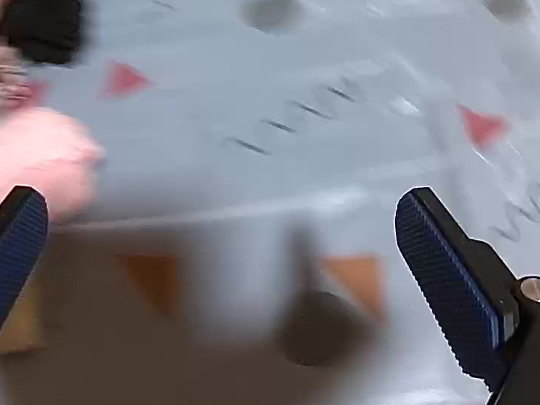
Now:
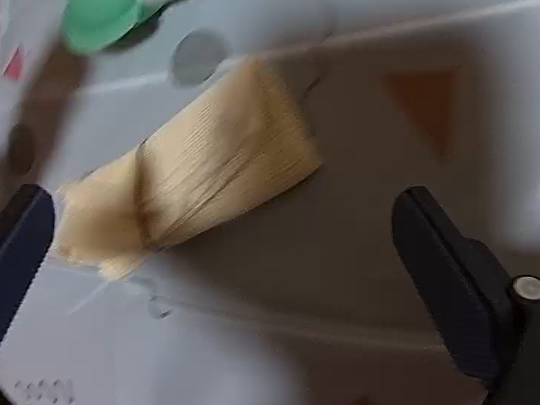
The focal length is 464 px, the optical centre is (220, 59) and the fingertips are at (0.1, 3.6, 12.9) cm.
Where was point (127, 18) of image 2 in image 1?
out of view
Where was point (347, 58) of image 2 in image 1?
[88, 241]
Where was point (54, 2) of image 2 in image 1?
out of view
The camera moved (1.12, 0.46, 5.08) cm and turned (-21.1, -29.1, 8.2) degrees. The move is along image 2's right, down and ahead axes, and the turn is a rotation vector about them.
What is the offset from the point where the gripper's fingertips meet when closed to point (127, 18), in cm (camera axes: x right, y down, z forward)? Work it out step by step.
Same point in image 1: out of view, so can't triangulate
Depth by eye ~ 19.7 cm
Right of the camera = (x - centre x) * depth / focal length = (127 - 220) * 19.7 / 464 = -3.9 cm
Down from the camera = (y - centre y) * depth / focal length = (18 - 59) * 19.7 / 464 = -1.7 cm
Offset = (right, down, depth) - fingertips = (-3.9, -1.7, 19.7) - (0.1, 3.6, 12.9) = (-4.0, -5.3, 6.8) cm
If I closed now, would that point be between the fingertips? no
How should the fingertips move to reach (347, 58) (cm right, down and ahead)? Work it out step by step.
Same point in image 1: (88, 241)
Lens distortion: too large to triangulate
Depth by eye ~ 15.5 cm
Right of the camera = (x - centre x) * depth / focal length = (347 - 220) * 15.5 / 464 = 4.2 cm
Down from the camera = (y - centre y) * depth / focal length = (58 - 59) * 15.5 / 464 = 0.0 cm
Offset = (right, down, depth) - fingertips = (4.2, 0.0, 15.5) - (0.1, 3.6, 12.9) = (4.1, -3.6, 2.6) cm
If I closed now, would that point be between the fingertips? no
